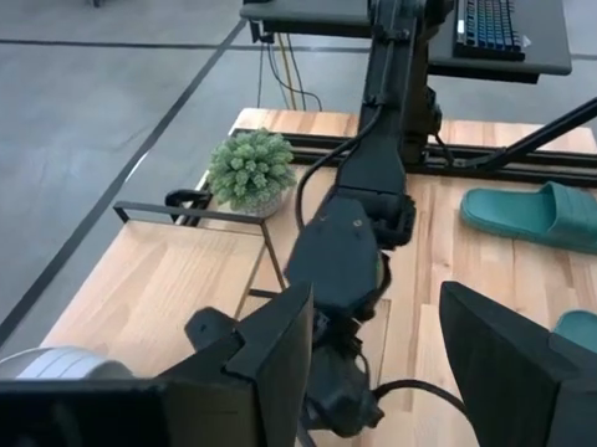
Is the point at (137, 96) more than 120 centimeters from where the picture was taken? Yes
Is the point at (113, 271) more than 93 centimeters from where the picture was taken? No
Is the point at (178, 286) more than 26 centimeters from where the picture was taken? Yes
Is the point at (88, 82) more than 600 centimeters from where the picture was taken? No
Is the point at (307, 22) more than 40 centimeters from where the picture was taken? Yes
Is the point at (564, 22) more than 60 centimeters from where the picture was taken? Yes
